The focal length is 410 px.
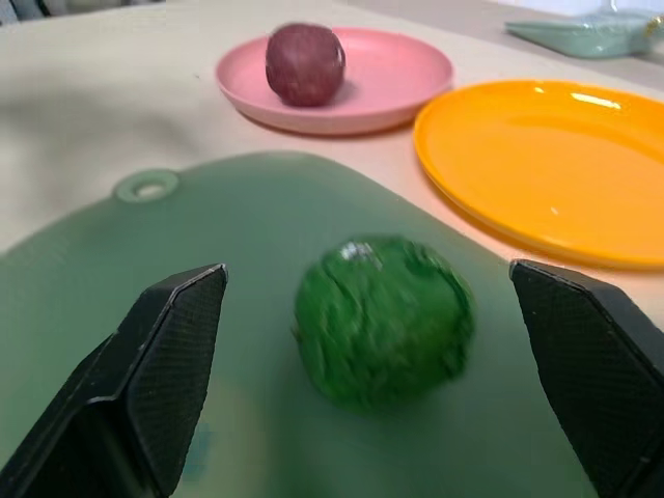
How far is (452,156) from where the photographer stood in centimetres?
26.1

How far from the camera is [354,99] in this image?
0.324m

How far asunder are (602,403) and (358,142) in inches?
9.39

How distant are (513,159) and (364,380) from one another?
20.2 centimetres

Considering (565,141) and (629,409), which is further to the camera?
(565,141)

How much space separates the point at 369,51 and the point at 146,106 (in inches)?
8.20

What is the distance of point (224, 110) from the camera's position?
321 mm

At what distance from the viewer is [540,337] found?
0.088 metres

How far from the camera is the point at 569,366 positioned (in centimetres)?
7.7

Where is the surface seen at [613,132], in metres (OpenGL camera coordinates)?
(0.198, 0.082, -0.279)

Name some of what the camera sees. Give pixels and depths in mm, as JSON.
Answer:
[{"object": "pepper", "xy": [384, 316], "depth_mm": 115}]

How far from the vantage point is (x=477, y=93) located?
0.311 m

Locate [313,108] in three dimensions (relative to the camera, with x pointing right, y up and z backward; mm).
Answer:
(-10, 110, -315)

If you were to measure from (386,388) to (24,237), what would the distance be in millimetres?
207

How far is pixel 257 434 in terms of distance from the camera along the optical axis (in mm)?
135

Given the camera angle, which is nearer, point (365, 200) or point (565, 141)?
point (365, 200)

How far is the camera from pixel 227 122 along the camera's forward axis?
306 mm

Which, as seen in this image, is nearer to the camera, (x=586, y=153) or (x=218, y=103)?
(x=586, y=153)
